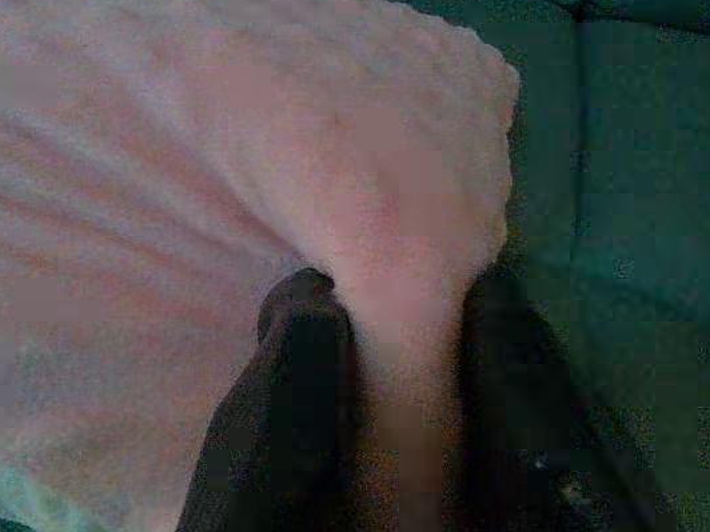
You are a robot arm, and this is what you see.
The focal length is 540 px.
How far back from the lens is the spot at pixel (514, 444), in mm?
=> About 59 mm from the camera.
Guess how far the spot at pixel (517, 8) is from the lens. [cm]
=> Roughly 40.9 cm.
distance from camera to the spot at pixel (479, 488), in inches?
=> Approximately 2.6 in.
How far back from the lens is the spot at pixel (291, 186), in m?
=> About 0.093 m from the camera.
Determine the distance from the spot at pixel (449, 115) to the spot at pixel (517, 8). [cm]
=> Just about 34.4 cm.
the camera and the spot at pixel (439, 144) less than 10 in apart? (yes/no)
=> Yes.
